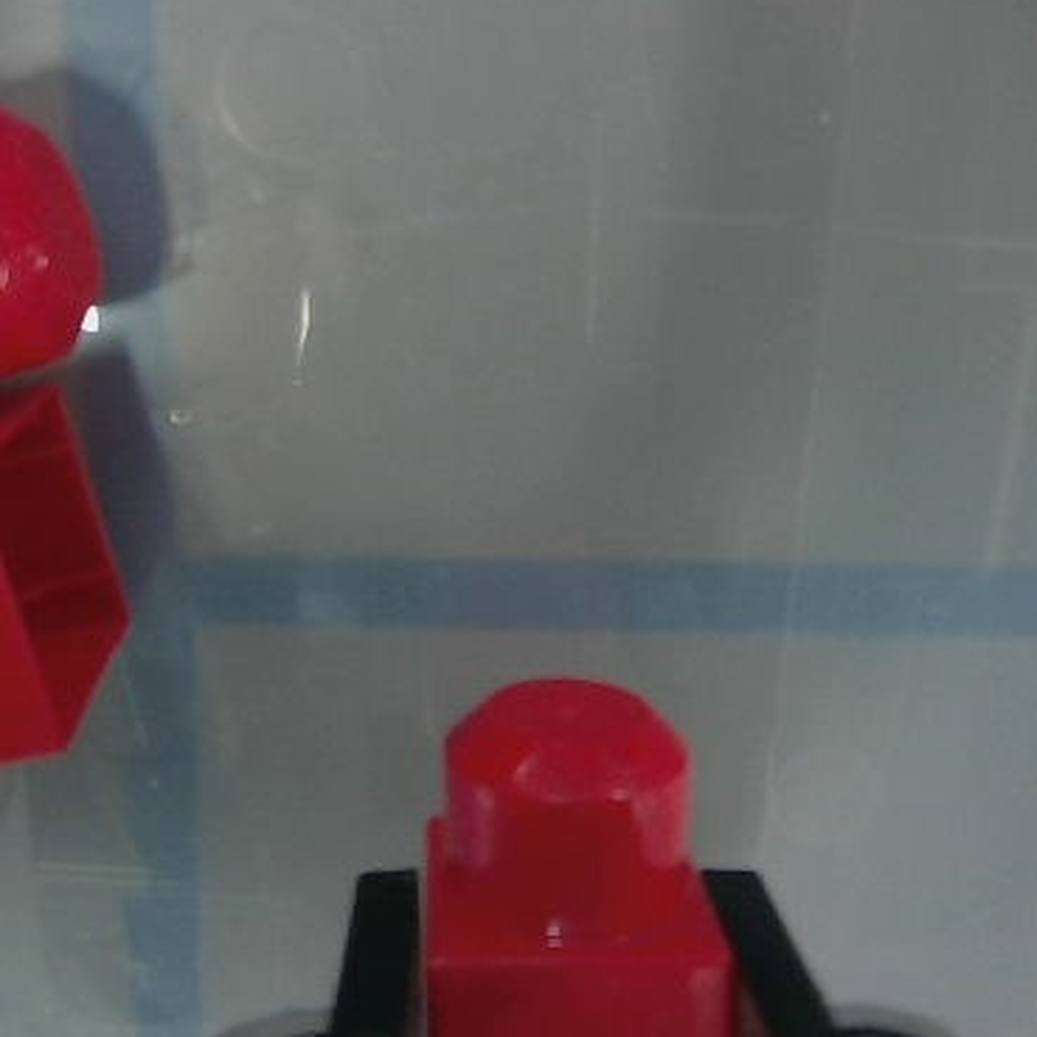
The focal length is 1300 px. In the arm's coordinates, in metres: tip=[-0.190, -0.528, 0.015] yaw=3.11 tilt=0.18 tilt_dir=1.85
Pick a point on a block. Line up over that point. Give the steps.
Block: at (560, 931)
Where the gripper would land: (558, 950)
Offset right in the picture ≈ -0.003 m
Offset up in the picture ≈ 0.017 m
Picture right, in the arm's axes = (cos(yaw), sin(yaw)) = (cos(3.11), sin(3.11)) = (-1.000, 0.032)
Picture up, in the arm's axes = (-sin(yaw), cos(yaw)) = (-0.032, -1.000)
Move = offset right × picture right + offset up × picture up = -0.003 × (-1.000, 0.032) + 0.017 × (-0.032, -1.000) = (0.002, -0.017) m
Goal = tip + move = (-0.190, -0.528) + (0.002, -0.017) = (-0.188, -0.545) m
Distance to move = √(0.002² + (-0.017)²) = 0.017 m
Lined up already (within 0.02 m)? 0.017 < 0.02, so yes
